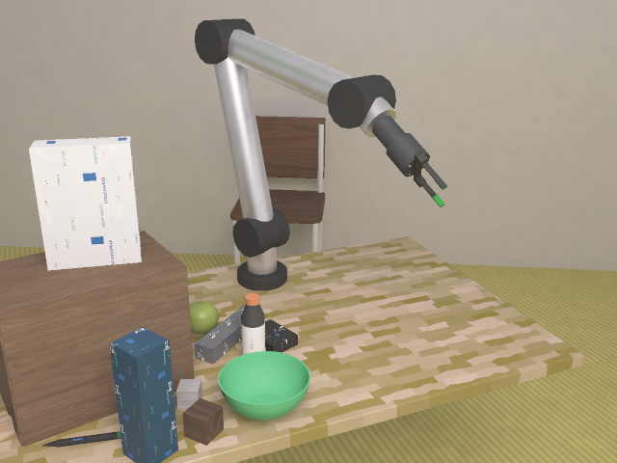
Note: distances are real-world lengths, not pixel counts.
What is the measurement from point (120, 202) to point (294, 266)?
0.72 meters

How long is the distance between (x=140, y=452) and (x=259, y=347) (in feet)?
1.15

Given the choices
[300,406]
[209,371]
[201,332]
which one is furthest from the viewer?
[201,332]

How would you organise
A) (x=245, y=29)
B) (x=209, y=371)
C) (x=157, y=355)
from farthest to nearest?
(x=245, y=29)
(x=209, y=371)
(x=157, y=355)

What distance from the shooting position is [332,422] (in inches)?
45.15

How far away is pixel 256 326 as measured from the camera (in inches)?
50.56

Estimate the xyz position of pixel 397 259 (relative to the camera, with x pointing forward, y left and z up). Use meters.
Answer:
(1.809, -0.254, -0.081)

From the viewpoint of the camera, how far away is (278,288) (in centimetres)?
163.3

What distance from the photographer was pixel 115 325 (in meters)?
1.10

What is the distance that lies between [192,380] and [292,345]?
0.26 m

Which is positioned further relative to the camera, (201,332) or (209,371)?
(201,332)

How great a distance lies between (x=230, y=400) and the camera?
1.11 meters

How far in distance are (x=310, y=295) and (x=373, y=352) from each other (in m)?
0.29

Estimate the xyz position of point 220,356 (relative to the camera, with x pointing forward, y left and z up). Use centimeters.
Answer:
(133.2, 18.5, -26.2)

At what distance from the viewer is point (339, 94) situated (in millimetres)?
1305

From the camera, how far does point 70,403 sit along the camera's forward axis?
1.10m

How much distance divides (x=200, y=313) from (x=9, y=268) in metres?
0.41

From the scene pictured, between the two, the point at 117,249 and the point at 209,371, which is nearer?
the point at 117,249

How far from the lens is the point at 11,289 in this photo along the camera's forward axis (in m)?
1.06

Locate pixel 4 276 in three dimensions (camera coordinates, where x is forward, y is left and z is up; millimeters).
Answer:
(1108, 532, -78)

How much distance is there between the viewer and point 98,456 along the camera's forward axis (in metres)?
1.06

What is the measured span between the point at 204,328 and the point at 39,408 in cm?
40.2
